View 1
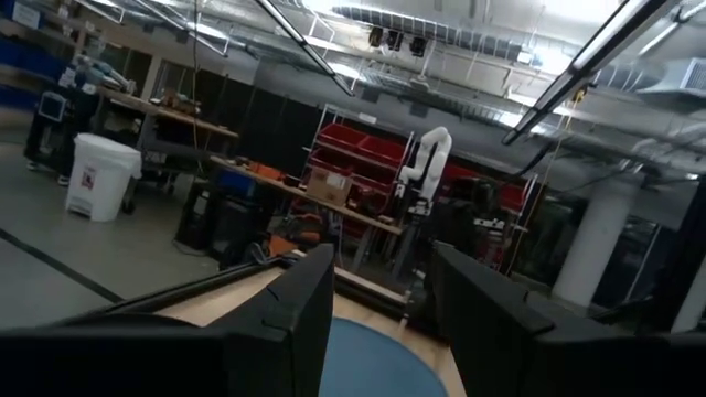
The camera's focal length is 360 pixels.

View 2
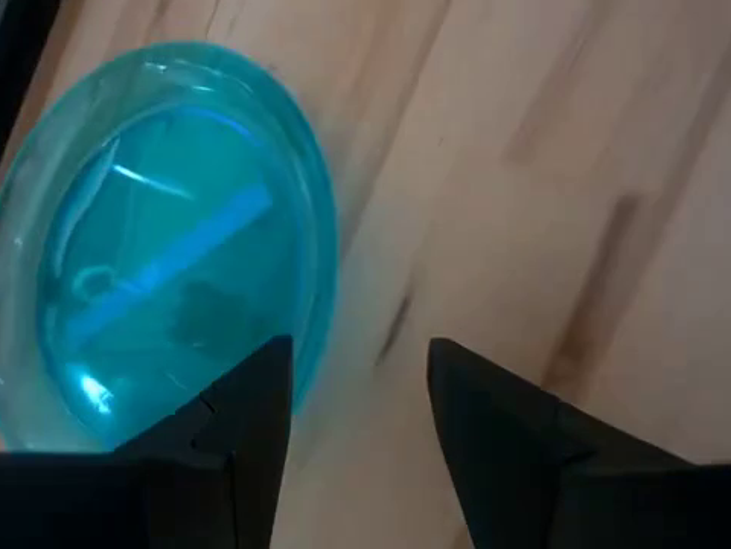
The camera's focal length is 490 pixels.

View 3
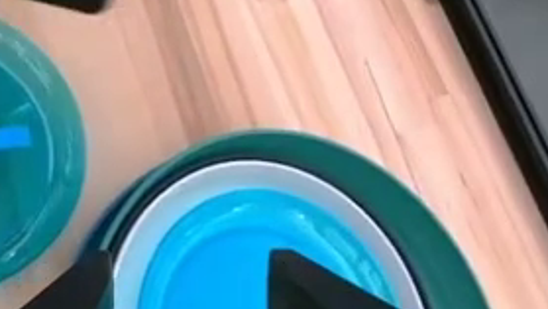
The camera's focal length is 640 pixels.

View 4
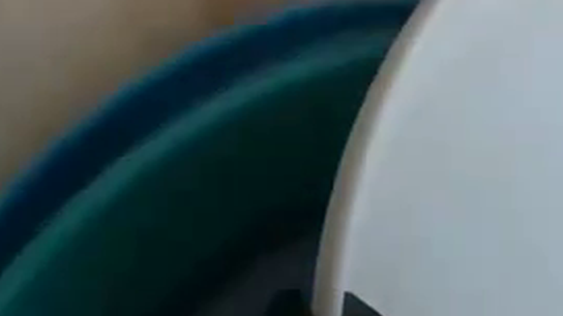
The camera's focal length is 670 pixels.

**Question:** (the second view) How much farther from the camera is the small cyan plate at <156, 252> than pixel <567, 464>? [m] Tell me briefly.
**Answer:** Roughly 0.09 meters.

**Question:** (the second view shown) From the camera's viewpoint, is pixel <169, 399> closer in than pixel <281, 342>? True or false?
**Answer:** False.

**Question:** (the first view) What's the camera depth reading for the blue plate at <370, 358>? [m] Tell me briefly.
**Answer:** Roughly 0.55 meters from the viewpoint.

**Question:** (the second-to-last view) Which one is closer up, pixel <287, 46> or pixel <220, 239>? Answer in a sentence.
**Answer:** I'd say pixel <220, 239>.

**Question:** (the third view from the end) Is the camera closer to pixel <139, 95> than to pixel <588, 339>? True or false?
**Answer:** False.

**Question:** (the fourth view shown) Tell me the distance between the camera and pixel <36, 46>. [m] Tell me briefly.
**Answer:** Close to 0.14 meters.

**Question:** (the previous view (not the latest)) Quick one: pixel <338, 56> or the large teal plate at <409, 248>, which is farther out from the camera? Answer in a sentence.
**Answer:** Pixel <338, 56> is further away.

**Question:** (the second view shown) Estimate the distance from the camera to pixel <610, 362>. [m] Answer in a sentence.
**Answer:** It's 0.11 meters away.

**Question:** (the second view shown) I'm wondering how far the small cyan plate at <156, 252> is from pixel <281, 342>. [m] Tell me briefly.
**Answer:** 0.07 meters

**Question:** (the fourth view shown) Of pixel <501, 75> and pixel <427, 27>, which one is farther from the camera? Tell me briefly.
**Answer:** Farther: pixel <501, 75>

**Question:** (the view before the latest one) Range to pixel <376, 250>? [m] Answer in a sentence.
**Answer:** It's roughly 0.37 meters from the lens.

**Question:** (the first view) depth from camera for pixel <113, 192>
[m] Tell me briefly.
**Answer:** 2.98 meters or so.

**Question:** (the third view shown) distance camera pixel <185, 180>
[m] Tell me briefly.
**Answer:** 0.33 meters, roughly.

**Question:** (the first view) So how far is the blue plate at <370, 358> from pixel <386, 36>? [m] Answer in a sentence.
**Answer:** I get 4.17 meters.

